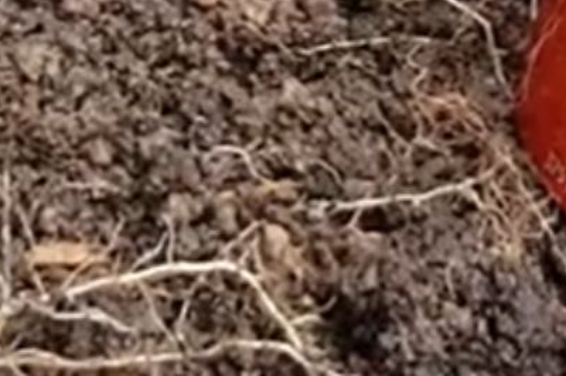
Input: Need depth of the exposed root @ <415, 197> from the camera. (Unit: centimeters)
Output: About 49.6 centimeters from the camera.
